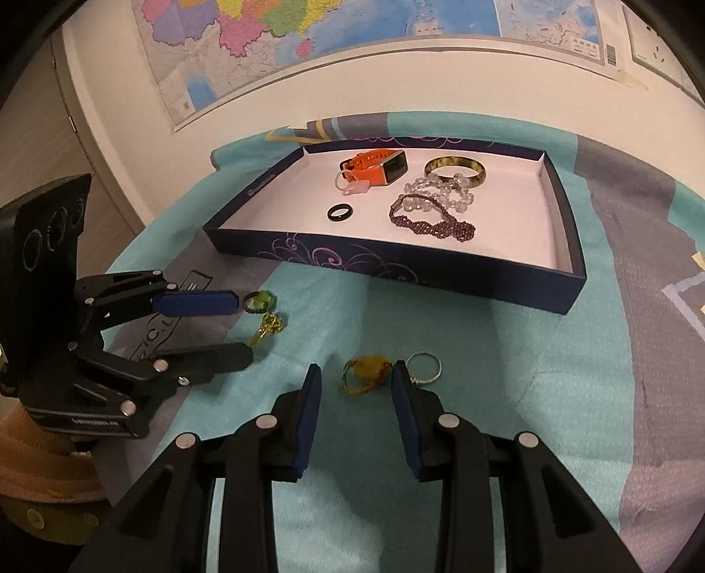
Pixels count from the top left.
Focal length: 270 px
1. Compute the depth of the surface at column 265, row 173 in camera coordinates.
0.274m
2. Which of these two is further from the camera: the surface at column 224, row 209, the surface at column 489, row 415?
the surface at column 224, row 209
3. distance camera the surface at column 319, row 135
0.367m
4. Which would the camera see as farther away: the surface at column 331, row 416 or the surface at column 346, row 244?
the surface at column 346, row 244
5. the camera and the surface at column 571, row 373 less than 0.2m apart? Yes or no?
yes
